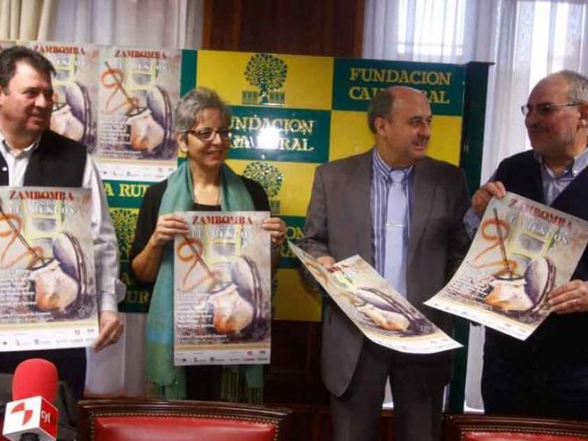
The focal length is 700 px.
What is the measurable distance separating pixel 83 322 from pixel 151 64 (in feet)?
3.44

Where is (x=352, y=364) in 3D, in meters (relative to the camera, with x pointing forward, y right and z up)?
(2.03, 0.17, -0.42)

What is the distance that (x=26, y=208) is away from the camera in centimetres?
199

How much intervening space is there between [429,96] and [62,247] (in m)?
1.46

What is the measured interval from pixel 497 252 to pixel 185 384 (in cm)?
109

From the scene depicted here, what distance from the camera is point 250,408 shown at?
4.76 feet

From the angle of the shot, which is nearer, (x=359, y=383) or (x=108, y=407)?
(x=108, y=407)

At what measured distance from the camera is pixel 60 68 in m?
2.58

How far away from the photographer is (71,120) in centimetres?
259

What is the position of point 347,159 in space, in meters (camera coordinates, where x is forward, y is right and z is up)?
(2.14, 0.16, 0.18)

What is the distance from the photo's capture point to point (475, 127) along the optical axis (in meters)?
2.68

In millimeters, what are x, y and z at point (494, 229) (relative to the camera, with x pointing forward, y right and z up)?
(2033, 579, -26)

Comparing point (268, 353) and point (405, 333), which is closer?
point (405, 333)

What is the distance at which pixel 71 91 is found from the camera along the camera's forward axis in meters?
2.58

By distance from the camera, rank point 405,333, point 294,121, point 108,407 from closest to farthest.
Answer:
point 108,407 → point 405,333 → point 294,121

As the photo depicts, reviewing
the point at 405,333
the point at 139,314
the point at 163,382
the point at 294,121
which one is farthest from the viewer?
the point at 139,314

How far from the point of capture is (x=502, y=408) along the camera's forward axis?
2139 mm

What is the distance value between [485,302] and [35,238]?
1293mm

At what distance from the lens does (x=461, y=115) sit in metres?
2.68

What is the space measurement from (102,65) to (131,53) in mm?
115

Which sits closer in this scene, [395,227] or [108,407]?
[108,407]

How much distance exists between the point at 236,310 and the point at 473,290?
75 cm

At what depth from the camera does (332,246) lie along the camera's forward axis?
82.1 inches
